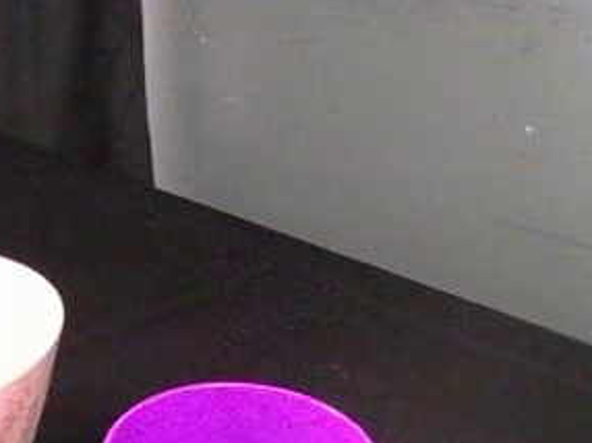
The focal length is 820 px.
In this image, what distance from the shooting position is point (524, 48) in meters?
0.74

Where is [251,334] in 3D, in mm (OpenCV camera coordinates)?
(-24, 59, 422)

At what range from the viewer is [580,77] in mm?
716

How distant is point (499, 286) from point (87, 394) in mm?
527

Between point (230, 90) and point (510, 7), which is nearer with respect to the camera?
point (510, 7)

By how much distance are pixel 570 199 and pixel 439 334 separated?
0.35 meters

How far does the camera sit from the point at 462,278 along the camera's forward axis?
0.82m

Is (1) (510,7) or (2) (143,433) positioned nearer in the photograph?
(2) (143,433)

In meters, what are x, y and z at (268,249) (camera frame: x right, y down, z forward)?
(-0.019, 0.019, 0.527)

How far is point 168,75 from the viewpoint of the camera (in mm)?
1019

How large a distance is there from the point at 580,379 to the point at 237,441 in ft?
0.79

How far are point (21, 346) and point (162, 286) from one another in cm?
19.0

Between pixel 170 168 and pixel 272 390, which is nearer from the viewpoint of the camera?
pixel 272 390

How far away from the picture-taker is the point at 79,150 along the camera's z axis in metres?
0.96

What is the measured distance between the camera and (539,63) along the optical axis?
2.412ft

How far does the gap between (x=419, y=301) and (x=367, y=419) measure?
12.3cm

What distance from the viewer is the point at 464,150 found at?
2.601 ft

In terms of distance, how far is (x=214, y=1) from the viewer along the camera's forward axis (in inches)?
37.29

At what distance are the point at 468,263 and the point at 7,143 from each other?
452 mm

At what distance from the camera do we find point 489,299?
2.651ft

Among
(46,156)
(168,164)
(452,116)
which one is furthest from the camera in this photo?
(168,164)

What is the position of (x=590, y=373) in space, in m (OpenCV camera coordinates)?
(0.144, 0.076, 0.412)

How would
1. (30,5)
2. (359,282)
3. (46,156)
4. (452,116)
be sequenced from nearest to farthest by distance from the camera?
(359,282)
(46,156)
(452,116)
(30,5)
